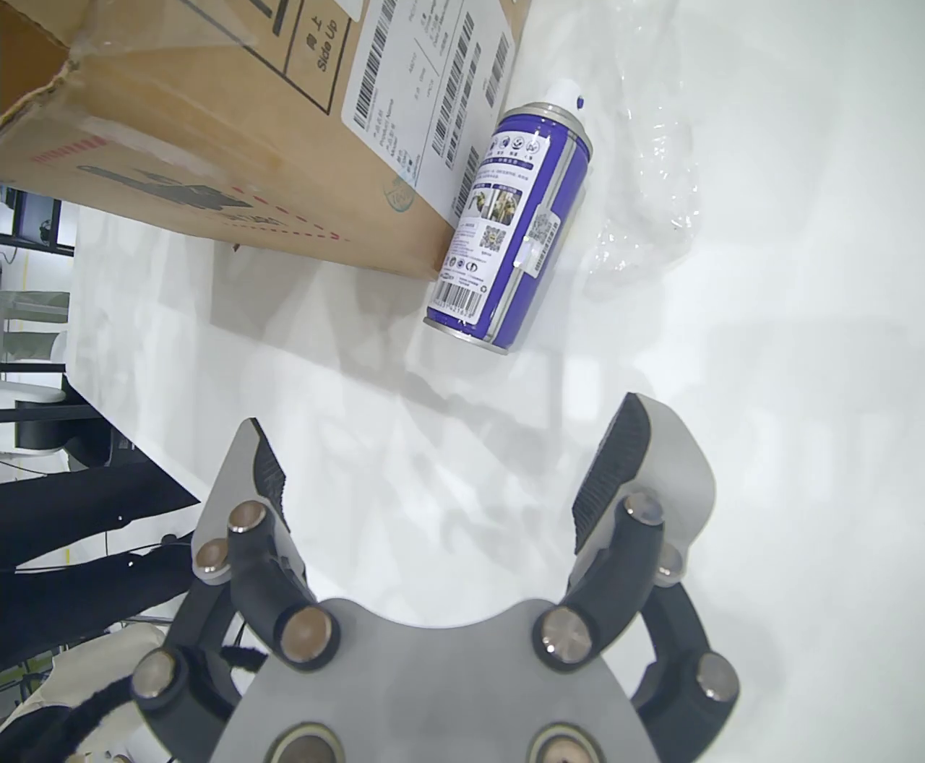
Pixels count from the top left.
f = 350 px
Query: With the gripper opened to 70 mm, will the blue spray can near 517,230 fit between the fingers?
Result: Yes.
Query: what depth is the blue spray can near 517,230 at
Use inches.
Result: 5.6 in.
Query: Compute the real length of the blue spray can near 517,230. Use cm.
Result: 10.7 cm.
